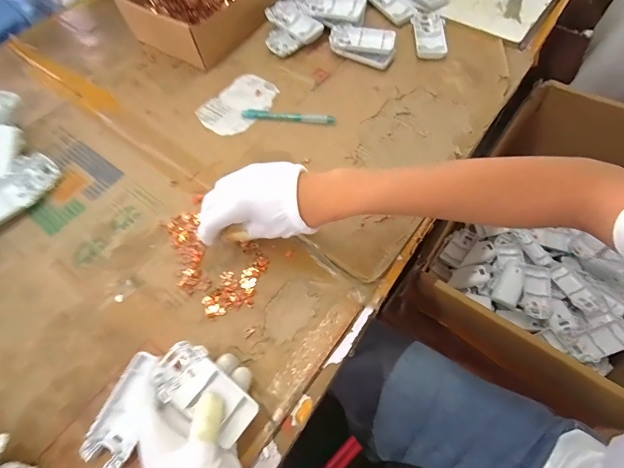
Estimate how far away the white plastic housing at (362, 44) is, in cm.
52.6
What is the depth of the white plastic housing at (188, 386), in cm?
30.7
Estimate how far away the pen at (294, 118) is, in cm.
48.1
